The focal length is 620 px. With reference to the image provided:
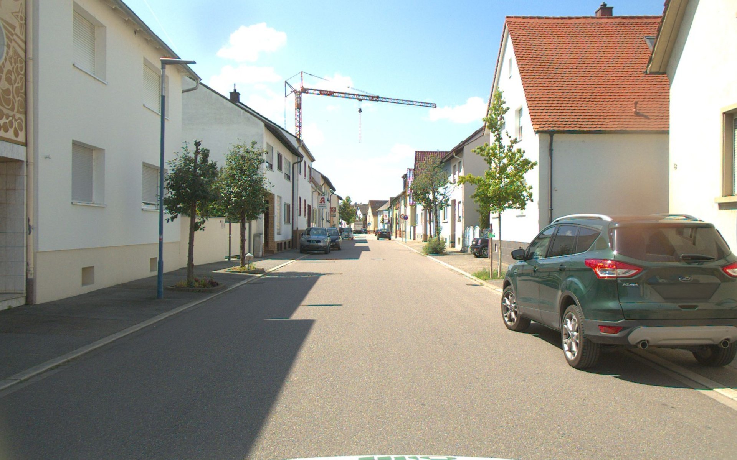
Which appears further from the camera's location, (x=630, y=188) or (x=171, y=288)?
(x=630, y=188)

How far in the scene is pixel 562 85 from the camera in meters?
23.1

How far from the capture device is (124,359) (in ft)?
24.4

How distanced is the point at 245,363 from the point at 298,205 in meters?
37.4

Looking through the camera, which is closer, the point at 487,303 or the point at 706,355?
the point at 706,355

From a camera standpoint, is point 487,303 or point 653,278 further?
point 487,303

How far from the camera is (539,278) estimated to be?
8.41 metres

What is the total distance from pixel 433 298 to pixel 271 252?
2280 cm

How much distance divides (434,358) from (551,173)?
1549cm

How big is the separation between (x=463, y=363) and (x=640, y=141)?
677 inches

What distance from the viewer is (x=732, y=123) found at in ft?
33.7

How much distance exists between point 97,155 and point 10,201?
137 inches

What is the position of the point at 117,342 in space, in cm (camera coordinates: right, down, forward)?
(-357, 154, 860)

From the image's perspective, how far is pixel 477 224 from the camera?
41.9 metres

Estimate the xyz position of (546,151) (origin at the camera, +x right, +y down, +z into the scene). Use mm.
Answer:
(6017, -2481, 21675)

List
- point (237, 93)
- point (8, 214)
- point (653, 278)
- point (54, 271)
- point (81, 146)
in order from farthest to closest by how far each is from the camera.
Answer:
point (237, 93), point (81, 146), point (54, 271), point (8, 214), point (653, 278)

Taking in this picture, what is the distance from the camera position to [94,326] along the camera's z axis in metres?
9.61

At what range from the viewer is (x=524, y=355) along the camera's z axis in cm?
773

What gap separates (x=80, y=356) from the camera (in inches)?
301

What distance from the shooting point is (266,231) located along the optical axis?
121 feet

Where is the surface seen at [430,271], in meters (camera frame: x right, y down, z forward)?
(2.05, 1.62, 22.93)

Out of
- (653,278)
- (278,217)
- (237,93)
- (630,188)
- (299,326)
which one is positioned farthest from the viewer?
(237,93)

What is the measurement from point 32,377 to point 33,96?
6.75 m
